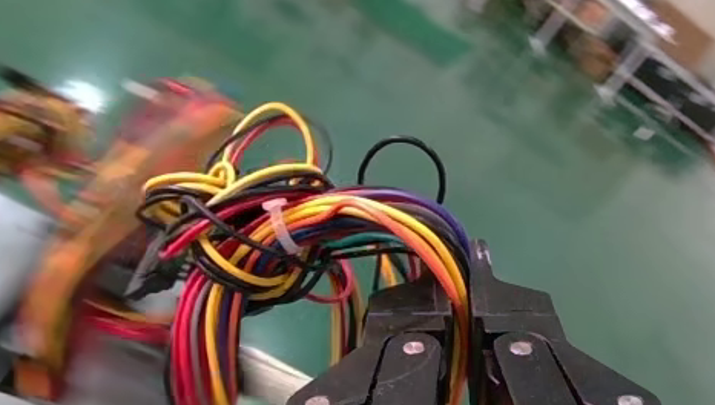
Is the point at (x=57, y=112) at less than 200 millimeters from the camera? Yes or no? No.
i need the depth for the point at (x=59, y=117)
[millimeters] 368 millimeters.
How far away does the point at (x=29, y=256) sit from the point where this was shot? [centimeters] 28.5 centimeters.
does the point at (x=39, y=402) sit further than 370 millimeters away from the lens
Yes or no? No.
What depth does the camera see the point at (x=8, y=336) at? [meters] 0.260 meters.
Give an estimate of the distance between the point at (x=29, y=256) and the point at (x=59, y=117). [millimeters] 108 millimeters.
